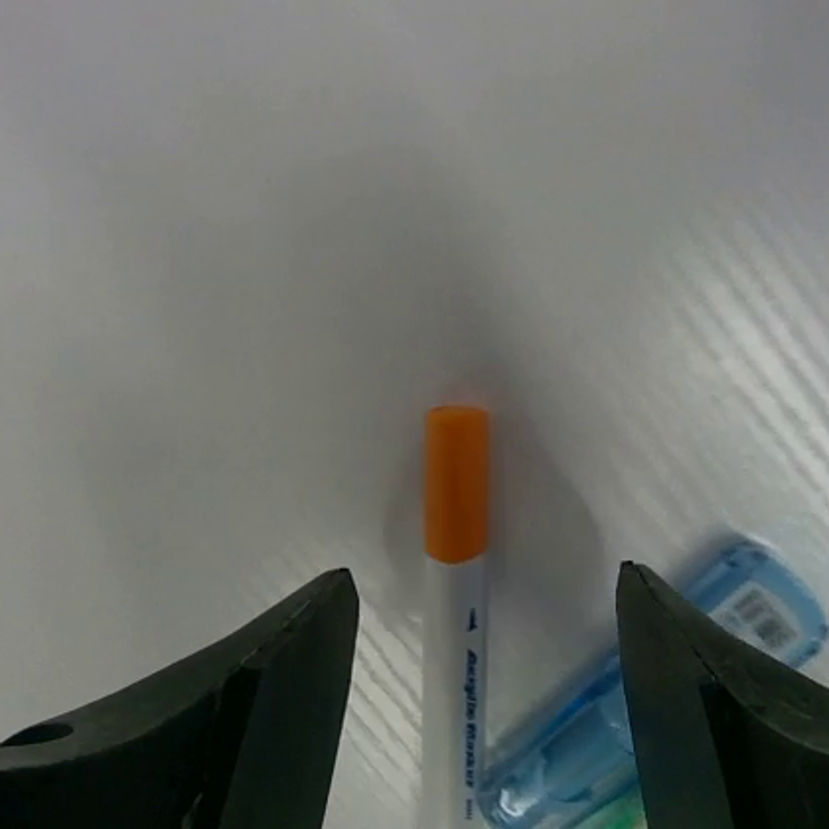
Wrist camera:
[request] If this photo were rotated 90 degrees clockwise, would the blue cylinder seen at (581,762) be below or above the orange cap seen at (456,486)?
[a] above
[b] below
[reply] b
[request] Which side of the image is free of the blue cylinder seen at (581,762), left or right?
[a] right
[b] left
[reply] b
[request] Looking from the bottom of the picture upward, is the orange cap seen at (456,486) seen earlier than the blue cylinder seen at (581,762)?
[a] yes
[b] no
[reply] b
[request] If the picture were flipped upside down, would the blue cylinder seen at (581,762) be above the orange cap seen at (456,486)?
[a] yes
[b] no
[reply] a
